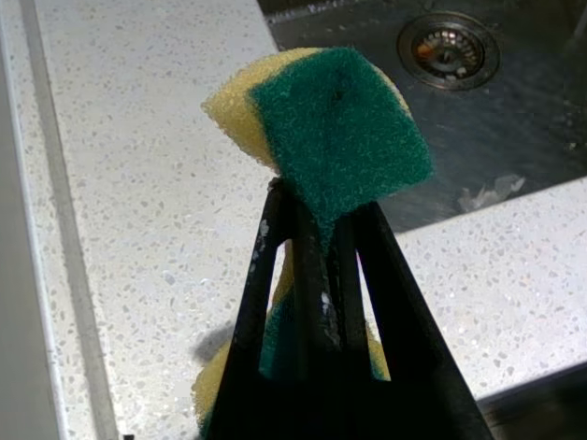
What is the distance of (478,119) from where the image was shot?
0.675 meters

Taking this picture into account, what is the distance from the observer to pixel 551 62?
715 mm

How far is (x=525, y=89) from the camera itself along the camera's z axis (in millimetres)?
697

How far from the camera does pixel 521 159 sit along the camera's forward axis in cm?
65.2

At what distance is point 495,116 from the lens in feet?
2.222
